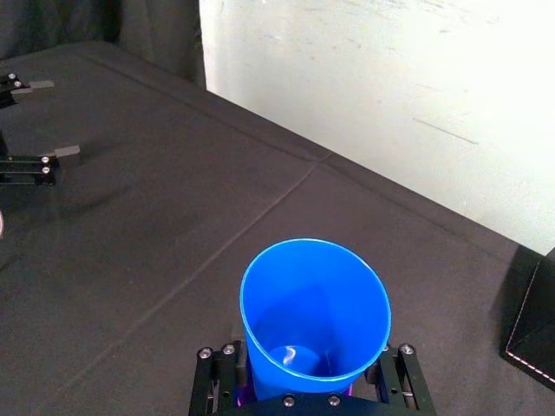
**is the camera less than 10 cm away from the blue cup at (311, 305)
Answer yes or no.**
No.

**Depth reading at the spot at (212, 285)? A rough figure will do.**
About 32 cm.

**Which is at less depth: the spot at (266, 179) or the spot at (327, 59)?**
The spot at (266, 179).

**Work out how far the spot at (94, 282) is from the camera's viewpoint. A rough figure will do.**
About 32 cm.

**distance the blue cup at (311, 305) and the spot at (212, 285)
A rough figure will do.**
About 17 cm.

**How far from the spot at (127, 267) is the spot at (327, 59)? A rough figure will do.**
About 58 cm.

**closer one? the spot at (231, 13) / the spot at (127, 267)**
The spot at (127, 267).

